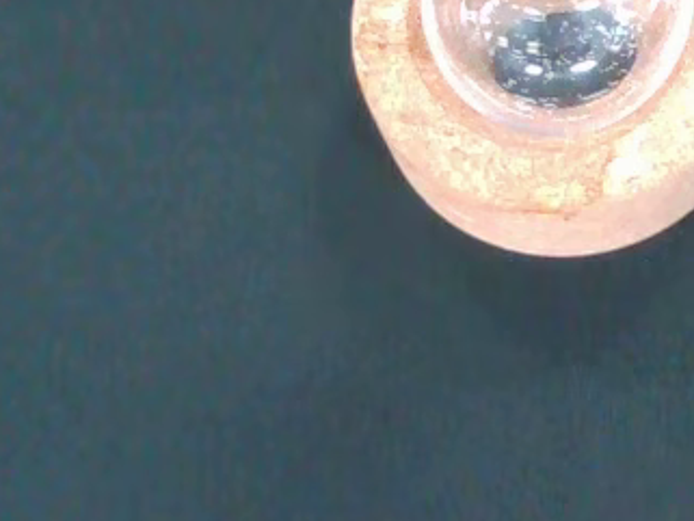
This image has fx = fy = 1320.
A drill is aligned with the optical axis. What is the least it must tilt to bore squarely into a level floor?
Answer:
20°.
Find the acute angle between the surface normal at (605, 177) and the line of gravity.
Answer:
6°.
